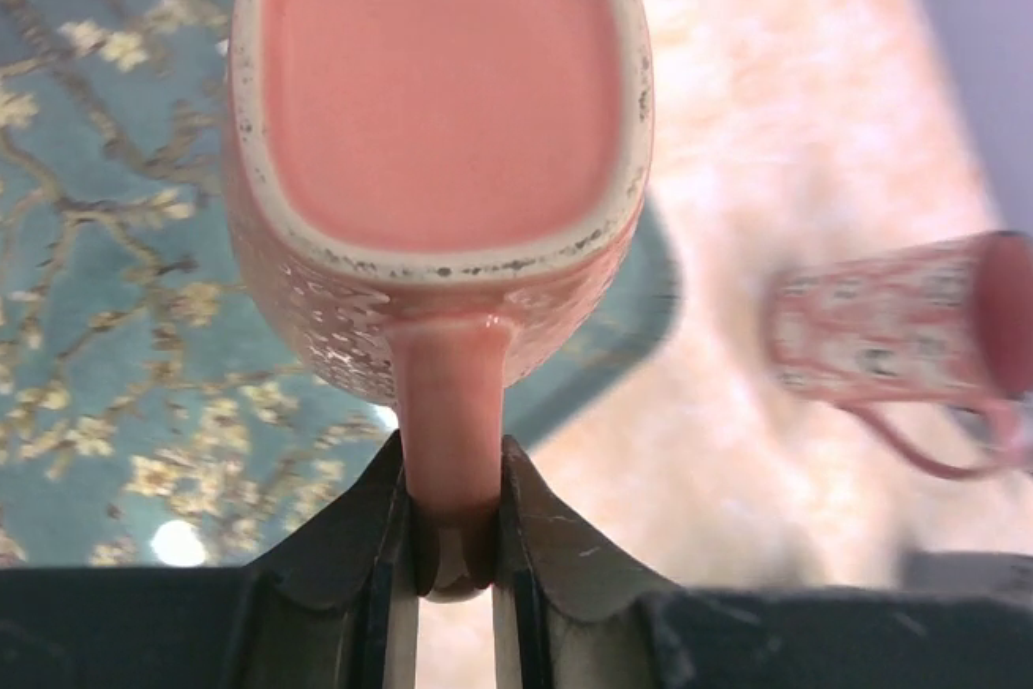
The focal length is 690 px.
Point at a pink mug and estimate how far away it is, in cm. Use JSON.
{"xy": [913, 324], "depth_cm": 34.6}
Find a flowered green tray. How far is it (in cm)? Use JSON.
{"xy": [49, 406], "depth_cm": 24.8}
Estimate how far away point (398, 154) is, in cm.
8.5
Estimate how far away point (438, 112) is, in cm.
8.6
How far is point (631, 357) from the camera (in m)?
0.373
